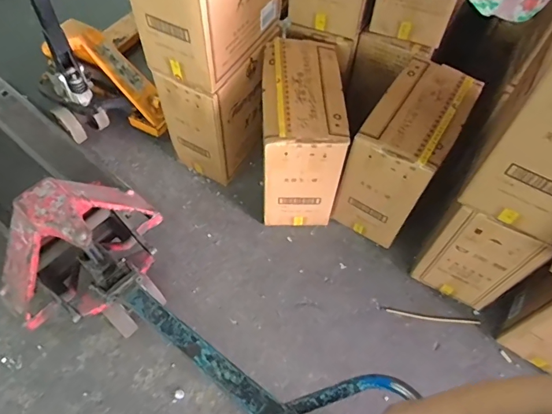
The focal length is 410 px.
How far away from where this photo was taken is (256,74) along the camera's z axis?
1.525 meters

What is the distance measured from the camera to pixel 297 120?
1.269 m

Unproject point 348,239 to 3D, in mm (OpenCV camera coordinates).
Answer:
(295, 131, 1678)

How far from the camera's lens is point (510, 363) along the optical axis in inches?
56.57

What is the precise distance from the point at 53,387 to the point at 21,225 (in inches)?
22.75

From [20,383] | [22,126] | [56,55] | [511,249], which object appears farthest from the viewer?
[22,126]

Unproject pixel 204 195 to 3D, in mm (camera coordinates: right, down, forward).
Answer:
(-306, -51, 1768)

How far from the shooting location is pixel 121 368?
4.513ft

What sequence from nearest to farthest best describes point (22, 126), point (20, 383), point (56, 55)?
point (20, 383) → point (56, 55) → point (22, 126)

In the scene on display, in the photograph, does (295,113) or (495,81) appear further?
(495,81)

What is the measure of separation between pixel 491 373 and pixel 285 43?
135.5cm

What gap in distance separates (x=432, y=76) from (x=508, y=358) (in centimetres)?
102.8

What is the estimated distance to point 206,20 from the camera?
1130 millimetres

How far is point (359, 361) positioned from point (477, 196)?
2.293 ft

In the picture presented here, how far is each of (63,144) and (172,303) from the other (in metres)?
0.806

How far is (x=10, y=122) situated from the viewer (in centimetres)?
173.5

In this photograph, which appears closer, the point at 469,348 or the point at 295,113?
the point at 295,113

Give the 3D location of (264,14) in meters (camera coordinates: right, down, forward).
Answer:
(-0.040, -0.663, 1.417)

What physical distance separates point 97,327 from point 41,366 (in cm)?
20.4

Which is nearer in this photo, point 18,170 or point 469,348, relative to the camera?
point 469,348

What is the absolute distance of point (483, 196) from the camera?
1.086m

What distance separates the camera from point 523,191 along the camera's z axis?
1.001 metres

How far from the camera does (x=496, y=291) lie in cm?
138.8
